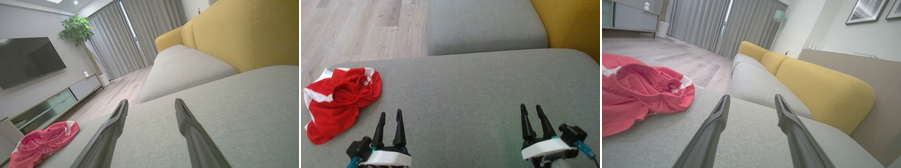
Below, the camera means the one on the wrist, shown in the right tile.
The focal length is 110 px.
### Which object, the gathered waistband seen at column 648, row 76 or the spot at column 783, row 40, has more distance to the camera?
The spot at column 783, row 40

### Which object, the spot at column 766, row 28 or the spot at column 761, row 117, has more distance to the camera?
The spot at column 766, row 28

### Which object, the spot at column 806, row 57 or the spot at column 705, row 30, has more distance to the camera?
The spot at column 705, row 30

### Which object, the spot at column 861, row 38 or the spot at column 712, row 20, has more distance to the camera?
The spot at column 712, row 20

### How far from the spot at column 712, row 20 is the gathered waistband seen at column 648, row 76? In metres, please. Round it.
3.7 m

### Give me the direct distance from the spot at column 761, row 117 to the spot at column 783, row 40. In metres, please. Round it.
2.8 m

